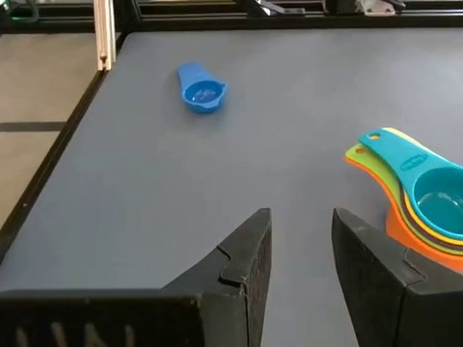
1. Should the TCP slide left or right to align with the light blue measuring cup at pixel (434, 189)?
Right
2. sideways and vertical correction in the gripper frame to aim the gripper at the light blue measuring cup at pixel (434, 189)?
12.5cm to the right, 5.2cm down
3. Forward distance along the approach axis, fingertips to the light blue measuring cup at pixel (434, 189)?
15.3cm
